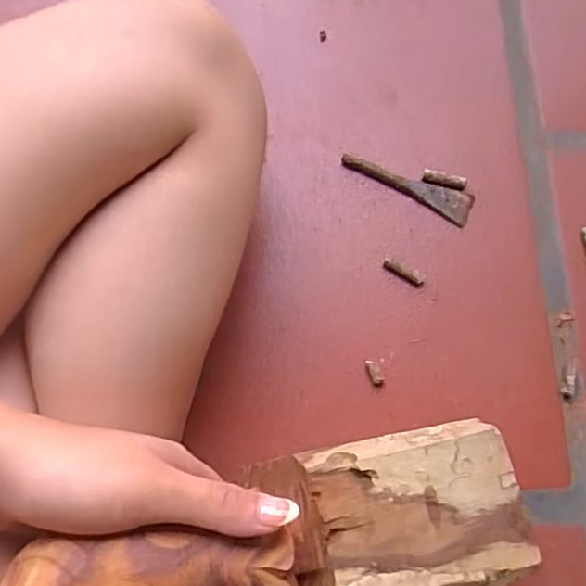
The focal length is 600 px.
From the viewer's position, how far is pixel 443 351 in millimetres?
404

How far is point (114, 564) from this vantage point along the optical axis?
0.23 metres

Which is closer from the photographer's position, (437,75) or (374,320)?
(374,320)

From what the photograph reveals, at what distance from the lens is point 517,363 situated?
0.40 m

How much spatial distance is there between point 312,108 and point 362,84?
0.05 m

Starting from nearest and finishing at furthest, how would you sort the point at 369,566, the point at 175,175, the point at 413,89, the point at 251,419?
1. the point at 369,566
2. the point at 175,175
3. the point at 251,419
4. the point at 413,89

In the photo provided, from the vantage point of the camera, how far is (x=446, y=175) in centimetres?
44.4

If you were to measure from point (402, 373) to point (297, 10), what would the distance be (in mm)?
309

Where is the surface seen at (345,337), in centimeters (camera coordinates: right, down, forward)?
(3.5, 3.0, 40.6)

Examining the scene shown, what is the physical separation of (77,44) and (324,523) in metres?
0.25

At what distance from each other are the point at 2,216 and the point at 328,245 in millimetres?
219

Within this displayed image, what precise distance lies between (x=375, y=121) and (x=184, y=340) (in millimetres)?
249

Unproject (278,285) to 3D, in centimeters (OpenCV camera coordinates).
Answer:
(-1.0, -0.5, 41.5)

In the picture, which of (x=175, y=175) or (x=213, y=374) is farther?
(x=213, y=374)

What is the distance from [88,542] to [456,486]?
0.551ft

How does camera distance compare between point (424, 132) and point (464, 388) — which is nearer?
point (464, 388)

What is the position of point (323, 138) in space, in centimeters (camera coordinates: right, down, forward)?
(2.3, -11.5, 45.0)

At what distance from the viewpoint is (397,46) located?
492 millimetres

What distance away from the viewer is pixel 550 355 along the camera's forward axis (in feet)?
1.35

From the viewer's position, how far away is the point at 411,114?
464 mm

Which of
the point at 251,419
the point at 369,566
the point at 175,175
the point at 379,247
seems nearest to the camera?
the point at 369,566

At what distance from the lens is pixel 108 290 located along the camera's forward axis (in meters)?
0.29

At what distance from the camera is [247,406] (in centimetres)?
38.6
